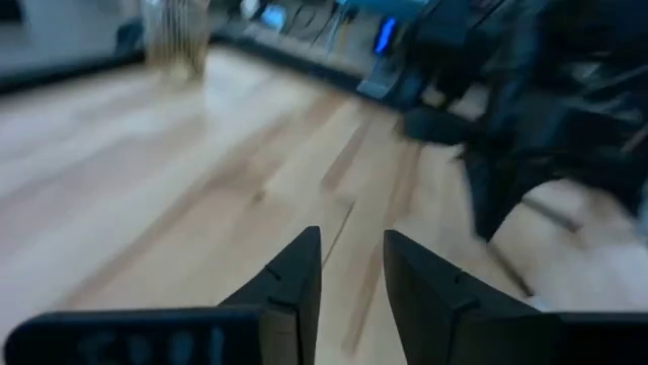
The spot at (187,107) is how far from the spot at (389,308)? Measure in centimeters. -> 32 centimetres
The spot at (78,281) is how far from the spot at (370,308)? Measure in centimeters. -> 19 centimetres
The spot at (309,264) is how far from the spot at (544,47)? Measure in centimeters. -> 27 centimetres
Which is nearer to us in this shot, the spot at (250,158) or the spot at (309,264)? -> The spot at (309,264), it seems.
The spot at (544,47) vs the spot at (78,281): is the first one nearer the camera? Write 1 for yes and 0 for no. -> 0
Estimate the camera's range to the spot at (370,308). Measure in centimeters. -> It's roughly 24 centimetres from the lens.
Need depth of the spot at (389,308) from the camera. Measure in centimeters. -> The depth is 24 centimetres.
please estimate depth for the spot at (187,107)
Measure in centimeters. -> 40 centimetres.
